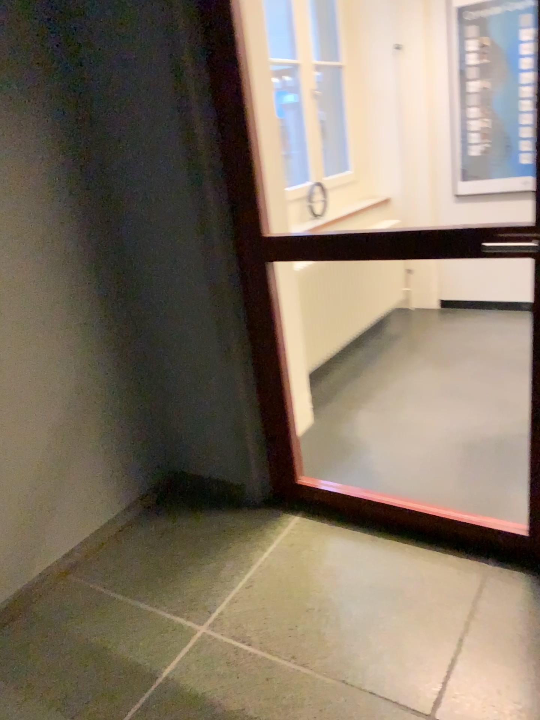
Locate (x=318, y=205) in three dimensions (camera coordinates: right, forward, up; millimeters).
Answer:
(341, 4152, 1021)

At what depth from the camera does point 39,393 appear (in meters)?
2.11

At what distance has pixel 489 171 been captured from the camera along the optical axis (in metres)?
4.07

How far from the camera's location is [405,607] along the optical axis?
182 centimetres

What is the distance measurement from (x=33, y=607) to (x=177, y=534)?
557mm

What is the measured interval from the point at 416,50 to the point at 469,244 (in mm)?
3004

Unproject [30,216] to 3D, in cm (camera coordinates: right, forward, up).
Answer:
(-81, 203, 46)

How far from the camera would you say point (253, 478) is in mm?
2434

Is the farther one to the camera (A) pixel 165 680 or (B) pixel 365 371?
(B) pixel 365 371

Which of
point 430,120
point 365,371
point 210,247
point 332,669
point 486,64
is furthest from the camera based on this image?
point 430,120

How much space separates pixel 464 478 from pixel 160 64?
6.21 ft

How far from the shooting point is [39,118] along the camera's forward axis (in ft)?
6.71

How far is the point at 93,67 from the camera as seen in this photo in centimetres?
210

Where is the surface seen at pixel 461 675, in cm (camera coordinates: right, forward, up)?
(51, 158, -85)

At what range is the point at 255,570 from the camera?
207 centimetres

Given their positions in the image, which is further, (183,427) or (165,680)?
(183,427)

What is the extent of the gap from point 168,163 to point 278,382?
2.88 feet

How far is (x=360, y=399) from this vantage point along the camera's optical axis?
3.25 meters

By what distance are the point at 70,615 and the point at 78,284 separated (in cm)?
116

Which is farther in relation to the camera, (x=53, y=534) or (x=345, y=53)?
(x=345, y=53)

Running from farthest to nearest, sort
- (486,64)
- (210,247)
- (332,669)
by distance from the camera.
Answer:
1. (486,64)
2. (210,247)
3. (332,669)

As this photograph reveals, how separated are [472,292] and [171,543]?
3.16 metres

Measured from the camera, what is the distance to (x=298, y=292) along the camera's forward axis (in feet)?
11.0
